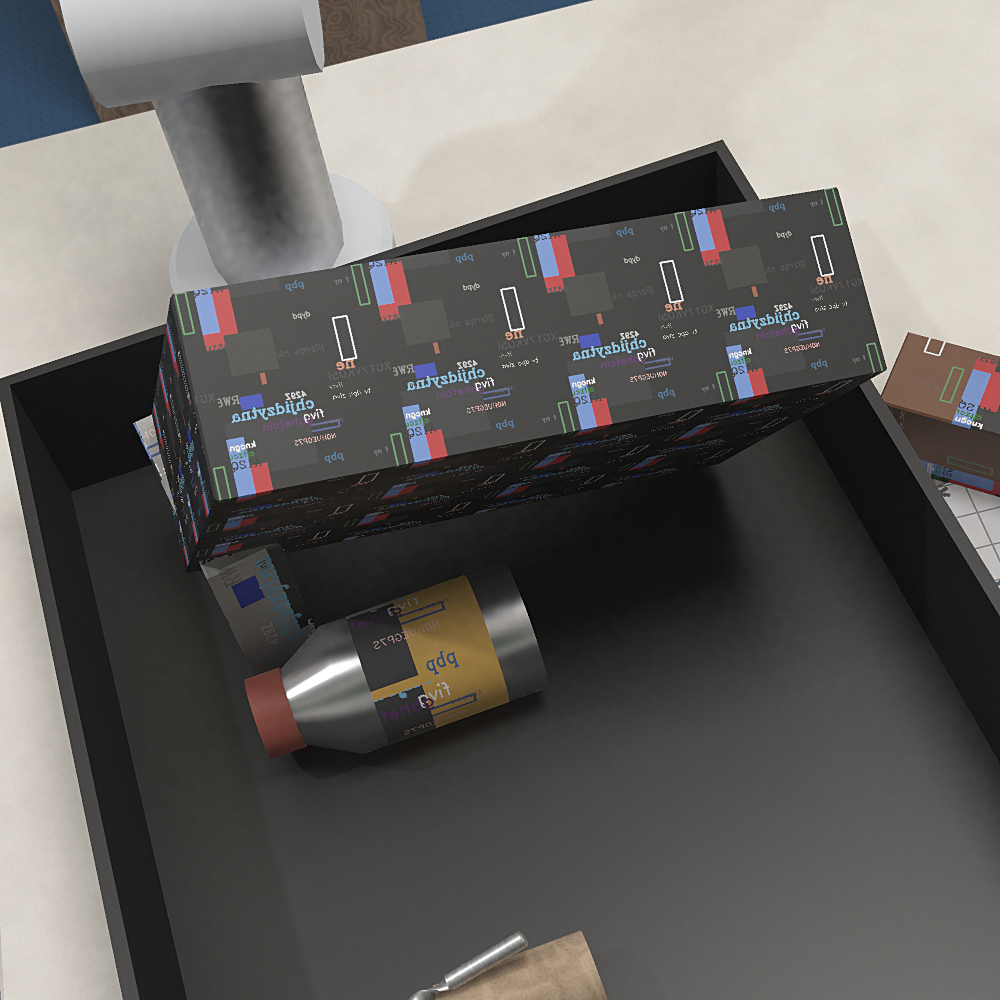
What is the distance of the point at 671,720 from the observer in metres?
0.611

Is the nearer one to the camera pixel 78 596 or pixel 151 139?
pixel 78 596

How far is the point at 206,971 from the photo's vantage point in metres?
0.578

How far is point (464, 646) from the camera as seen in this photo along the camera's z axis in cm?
58.6

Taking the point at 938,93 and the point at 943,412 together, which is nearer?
the point at 943,412

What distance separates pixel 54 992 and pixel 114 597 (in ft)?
0.516

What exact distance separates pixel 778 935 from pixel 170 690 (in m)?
0.244

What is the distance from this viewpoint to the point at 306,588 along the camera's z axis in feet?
2.171

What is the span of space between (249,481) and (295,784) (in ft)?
0.585

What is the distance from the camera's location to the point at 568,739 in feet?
2.006

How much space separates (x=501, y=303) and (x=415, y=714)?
6.43 inches

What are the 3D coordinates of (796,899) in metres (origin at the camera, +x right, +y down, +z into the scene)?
(0.100, 0.134, 0.568)

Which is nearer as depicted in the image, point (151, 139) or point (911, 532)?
point (911, 532)

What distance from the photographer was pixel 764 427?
0.591 meters

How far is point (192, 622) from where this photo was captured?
2.162 feet

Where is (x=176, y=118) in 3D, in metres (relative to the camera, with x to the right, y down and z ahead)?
(-0.122, -0.144, 0.636)

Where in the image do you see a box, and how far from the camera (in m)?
(502, 371), 0.496 m

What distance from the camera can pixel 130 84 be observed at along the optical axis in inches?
23.79
